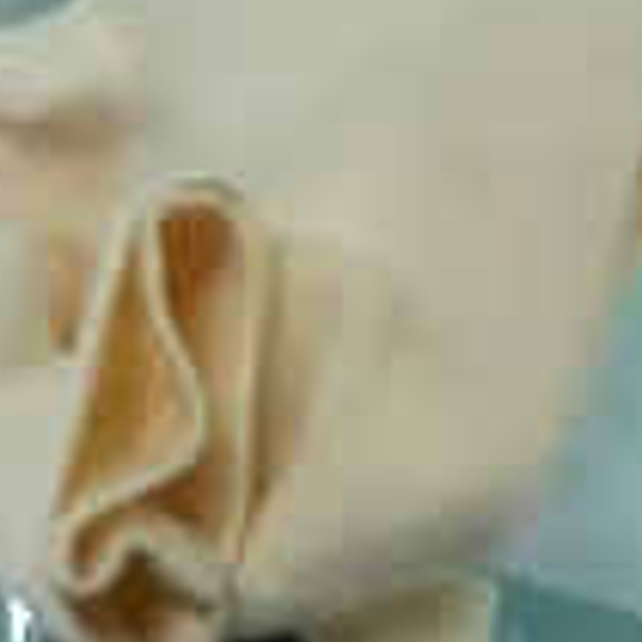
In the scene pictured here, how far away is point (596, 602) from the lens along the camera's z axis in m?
0.300

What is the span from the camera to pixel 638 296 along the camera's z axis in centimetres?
27.6

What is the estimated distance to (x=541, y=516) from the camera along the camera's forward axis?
303 mm

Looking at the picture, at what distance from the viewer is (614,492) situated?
291 millimetres

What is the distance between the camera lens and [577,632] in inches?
12.01

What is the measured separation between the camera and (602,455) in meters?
0.290

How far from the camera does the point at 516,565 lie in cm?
31.0
